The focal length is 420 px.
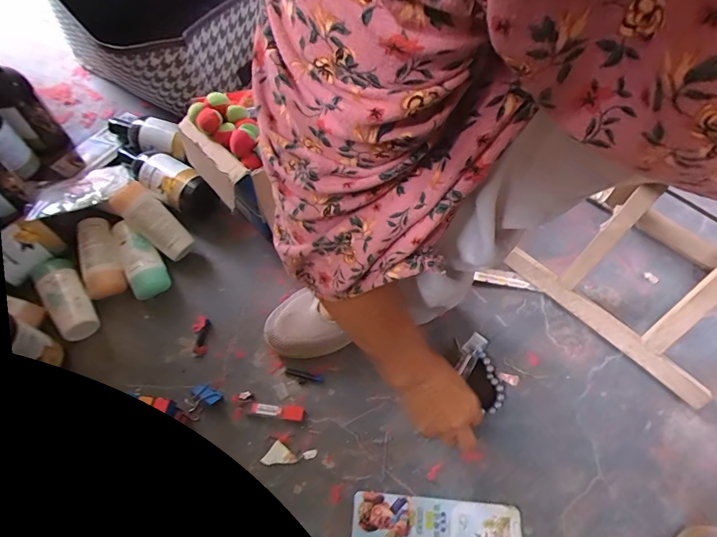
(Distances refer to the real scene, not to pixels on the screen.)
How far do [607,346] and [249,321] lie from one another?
1.545ft

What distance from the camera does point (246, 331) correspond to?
1.766 ft

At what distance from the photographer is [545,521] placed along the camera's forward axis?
0.450 m

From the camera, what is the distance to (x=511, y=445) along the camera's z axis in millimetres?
489

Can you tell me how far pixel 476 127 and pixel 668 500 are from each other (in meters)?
0.513

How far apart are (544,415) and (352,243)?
1.295 ft

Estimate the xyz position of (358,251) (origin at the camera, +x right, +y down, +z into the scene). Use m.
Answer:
(0.000, -0.010, 0.248)

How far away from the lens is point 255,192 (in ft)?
1.740

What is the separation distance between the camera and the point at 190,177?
582 millimetres

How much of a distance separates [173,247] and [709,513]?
0.705 m

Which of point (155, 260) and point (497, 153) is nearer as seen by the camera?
point (497, 153)

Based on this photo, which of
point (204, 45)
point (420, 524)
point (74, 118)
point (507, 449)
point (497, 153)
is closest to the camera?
point (497, 153)

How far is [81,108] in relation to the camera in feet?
2.309

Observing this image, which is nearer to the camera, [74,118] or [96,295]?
[96,295]

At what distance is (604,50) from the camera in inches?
5.07

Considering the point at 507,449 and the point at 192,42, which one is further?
the point at 192,42

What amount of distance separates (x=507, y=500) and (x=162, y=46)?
69.2 cm

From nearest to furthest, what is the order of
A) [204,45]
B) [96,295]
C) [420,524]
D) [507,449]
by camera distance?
[420,524]
[507,449]
[96,295]
[204,45]

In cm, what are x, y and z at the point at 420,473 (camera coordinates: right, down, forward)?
(6.9, 23.0, 46.7)

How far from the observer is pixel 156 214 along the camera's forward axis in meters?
0.560

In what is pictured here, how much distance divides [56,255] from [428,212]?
545 mm

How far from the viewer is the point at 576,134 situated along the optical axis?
15.7 cm

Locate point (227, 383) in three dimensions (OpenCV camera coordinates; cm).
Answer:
(-15.8, 13.9, 50.4)
